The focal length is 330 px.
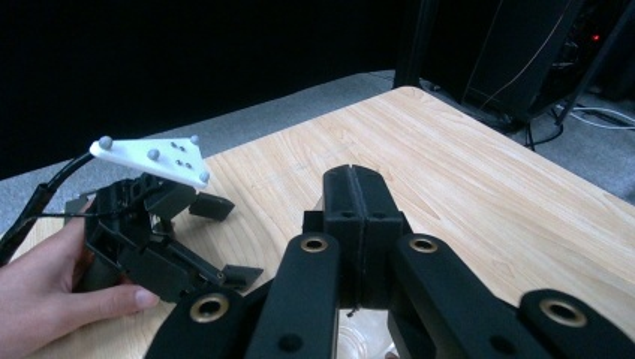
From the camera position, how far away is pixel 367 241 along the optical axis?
8.4 cm

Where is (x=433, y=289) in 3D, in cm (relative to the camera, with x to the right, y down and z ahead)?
(2.2, 2.0, 6.0)

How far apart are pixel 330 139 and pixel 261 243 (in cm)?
18.3

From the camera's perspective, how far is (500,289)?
284mm

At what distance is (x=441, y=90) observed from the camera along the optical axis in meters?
1.60

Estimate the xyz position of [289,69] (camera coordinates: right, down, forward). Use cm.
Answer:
(-11.2, -47.0, 137.5)

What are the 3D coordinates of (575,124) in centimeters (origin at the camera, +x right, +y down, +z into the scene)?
(126.9, -27.1, 157.5)

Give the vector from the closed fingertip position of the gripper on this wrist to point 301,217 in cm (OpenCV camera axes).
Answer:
(-2.4, 3.1, 23.1)

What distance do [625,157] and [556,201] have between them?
148.2 centimetres

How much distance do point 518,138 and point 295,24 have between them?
3.631 feet

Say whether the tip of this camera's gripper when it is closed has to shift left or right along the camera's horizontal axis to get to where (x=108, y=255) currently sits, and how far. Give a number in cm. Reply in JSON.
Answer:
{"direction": "left", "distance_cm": 14.7}

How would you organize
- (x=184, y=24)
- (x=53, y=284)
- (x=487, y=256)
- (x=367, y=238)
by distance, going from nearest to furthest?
1. (x=367, y=238)
2. (x=53, y=284)
3. (x=487, y=256)
4. (x=184, y=24)

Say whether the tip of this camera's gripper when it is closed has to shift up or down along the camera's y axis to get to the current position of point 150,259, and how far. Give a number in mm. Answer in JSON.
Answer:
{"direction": "down", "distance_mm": 44}

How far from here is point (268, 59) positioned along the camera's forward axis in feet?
4.25

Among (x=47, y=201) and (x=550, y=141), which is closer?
(x=47, y=201)

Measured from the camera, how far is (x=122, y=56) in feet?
3.32

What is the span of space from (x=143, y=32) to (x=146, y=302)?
1033 mm

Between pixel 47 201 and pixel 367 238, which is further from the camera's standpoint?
pixel 47 201

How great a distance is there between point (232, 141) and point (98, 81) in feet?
1.67

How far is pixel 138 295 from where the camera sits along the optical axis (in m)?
0.24

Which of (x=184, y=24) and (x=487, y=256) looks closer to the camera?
(x=487, y=256)

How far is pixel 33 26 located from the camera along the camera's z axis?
86.7cm

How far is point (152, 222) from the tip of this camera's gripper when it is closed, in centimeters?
17.4

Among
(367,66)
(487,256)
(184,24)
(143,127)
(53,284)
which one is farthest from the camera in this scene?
(367,66)

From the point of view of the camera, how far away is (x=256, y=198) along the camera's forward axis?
0.36 metres

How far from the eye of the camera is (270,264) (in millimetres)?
302

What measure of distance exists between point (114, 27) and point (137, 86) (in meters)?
0.19
